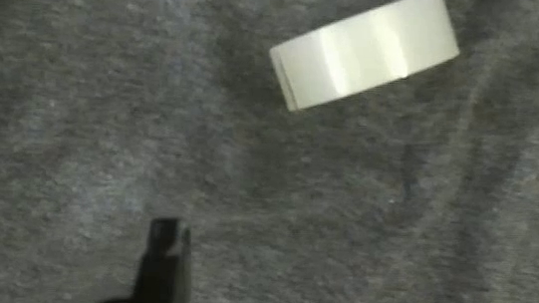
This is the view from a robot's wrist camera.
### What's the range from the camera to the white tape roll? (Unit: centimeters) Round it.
In this image, the depth of the white tape roll is roughly 21 cm.

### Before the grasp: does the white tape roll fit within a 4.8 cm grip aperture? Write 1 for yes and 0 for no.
1

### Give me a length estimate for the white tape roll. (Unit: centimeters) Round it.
Physically, the white tape roll is about 6 cm in length.

